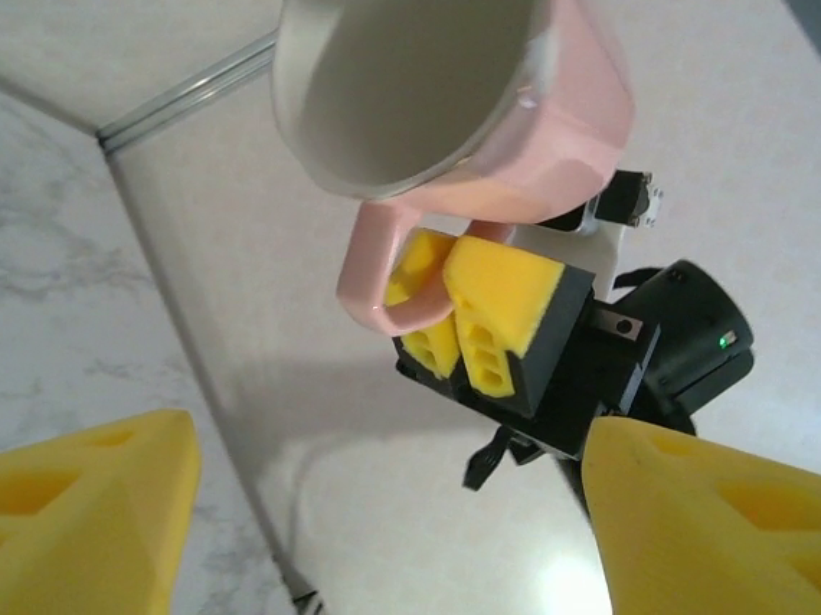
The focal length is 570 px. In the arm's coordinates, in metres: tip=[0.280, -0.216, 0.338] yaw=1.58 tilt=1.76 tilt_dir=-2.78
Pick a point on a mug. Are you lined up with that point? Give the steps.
Mug: at (448, 81)
Spot straight below the gripper: left of the image
Offset right in the image ≈ -0.056 m (as if seen from straight overhead; perspective puts the point's pixel right of the landing spot)
Offset up in the image ≈ 0.069 m
Image right, in the arm's axes = (cos(yaw), sin(yaw)) = (cos(1.58), sin(1.58)) = (-0.009, 1.000)
Image up, in the arm's axes = (-sin(yaw), cos(yaw)) = (-1.000, -0.009)
Move = offset right × image right + offset up × image up = -0.056 × (-0.009, 1.000) + 0.069 × (-1.000, -0.009) = (-0.068, -0.057) m
Target = tip + move = (0.280, -0.216) + (-0.068, -0.057) = (0.212, -0.273) m
Length of the move = √((-0.068)² + (-0.057)²) = 0.089 m
Lined up (within 0.02 m)? 0.089 ≥ 0.02, so no
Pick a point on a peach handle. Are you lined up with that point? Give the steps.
Peach handle: at (383, 225)
Spot straight below the gripper: left of the image
Offset right in the image ≈ -0.030 m (as if seen from straight overhead; perspective puts the point's pixel right of the landing spot)
Offset up in the image ≈ 0.059 m
Image right, in the arm's axes = (cos(yaw), sin(yaw)) = (cos(1.58), sin(1.58)) = (-0.009, 1.000)
Image up, in the arm's axes = (-sin(yaw), cos(yaw)) = (-1.000, -0.009)
Move = offset right × image right + offset up × image up = -0.030 × (-0.009, 1.000) + 0.059 × (-1.000, -0.009) = (-0.059, -0.031) m
Target = tip + move = (0.280, -0.216) + (-0.059, -0.031) = (0.221, -0.247) m
Length of the move = √((-0.059)² + (-0.031)²) = 0.067 m
Lined up (within 0.02 m)? 0.067 ≥ 0.02, so no
